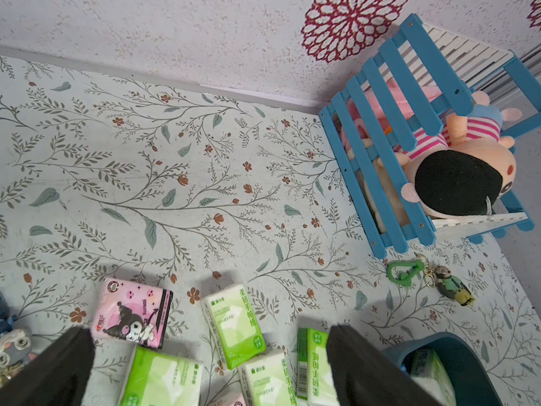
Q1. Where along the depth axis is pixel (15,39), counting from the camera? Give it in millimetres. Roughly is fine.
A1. Roughly 319 mm

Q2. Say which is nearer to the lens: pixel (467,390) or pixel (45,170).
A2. Pixel (45,170)

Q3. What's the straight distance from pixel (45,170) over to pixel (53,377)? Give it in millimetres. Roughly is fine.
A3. Roughly 324 mm

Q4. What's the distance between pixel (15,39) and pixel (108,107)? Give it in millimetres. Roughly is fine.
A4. Roughly 171 mm

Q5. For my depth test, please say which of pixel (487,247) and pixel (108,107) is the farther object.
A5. Pixel (487,247)

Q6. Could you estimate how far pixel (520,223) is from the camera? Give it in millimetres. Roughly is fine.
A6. Roughly 606 mm

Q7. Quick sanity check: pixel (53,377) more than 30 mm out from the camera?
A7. Yes

